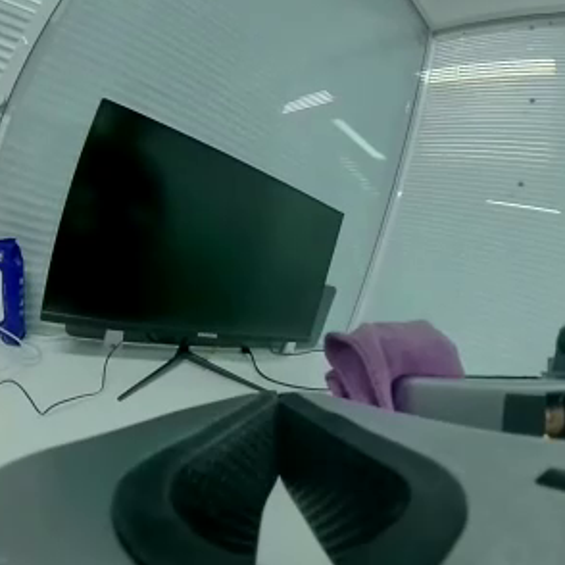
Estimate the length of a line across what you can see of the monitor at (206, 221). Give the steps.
Real size: about 37.9 cm
Edges: (170, 342), (227, 154)
Size in the image = sqrt((227 - 170)^2 + (342 - 154)^2) = 196 px
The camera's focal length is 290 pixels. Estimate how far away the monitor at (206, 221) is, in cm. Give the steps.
Depth = focal length * real size / size in the image = 290 * 37.9 / 196 = 56.1 cm
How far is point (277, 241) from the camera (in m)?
0.647
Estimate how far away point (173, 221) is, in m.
0.496
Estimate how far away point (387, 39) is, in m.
0.993
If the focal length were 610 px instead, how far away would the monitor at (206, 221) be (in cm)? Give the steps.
Depth = focal length * real size / size in the image = 610 * 37.9 / 196 = 118.0 cm
